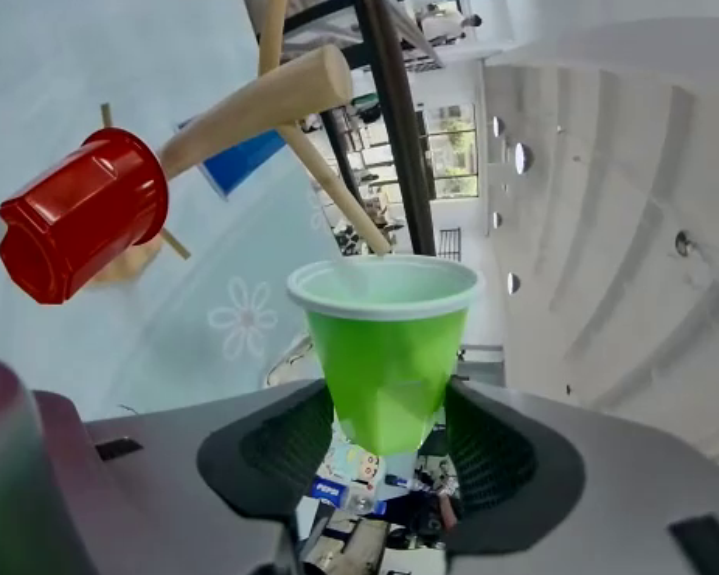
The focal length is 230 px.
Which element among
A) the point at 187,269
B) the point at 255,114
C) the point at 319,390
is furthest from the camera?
the point at 187,269

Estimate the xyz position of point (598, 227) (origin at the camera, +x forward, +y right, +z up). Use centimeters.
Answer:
(266.1, 396.6, 92.9)

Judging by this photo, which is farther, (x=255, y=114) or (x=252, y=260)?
(x=252, y=260)

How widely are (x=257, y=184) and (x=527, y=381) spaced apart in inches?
238.99

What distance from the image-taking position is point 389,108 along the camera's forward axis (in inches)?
19.92

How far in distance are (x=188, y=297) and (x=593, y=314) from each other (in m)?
5.340

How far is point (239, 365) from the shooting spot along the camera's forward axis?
1.382ft

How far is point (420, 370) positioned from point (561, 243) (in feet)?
18.726

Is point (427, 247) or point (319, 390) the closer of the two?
point (319, 390)

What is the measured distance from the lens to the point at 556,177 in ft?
11.158

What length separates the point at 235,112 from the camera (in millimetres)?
77

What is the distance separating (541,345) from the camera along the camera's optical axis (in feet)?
15.155

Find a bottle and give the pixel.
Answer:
[334,491]

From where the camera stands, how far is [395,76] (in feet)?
1.442

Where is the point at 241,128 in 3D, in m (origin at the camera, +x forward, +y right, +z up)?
(0.081, -0.051, 0.065)

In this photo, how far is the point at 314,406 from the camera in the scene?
0.331 ft

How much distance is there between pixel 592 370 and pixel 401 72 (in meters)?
5.433

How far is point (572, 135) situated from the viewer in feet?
8.445
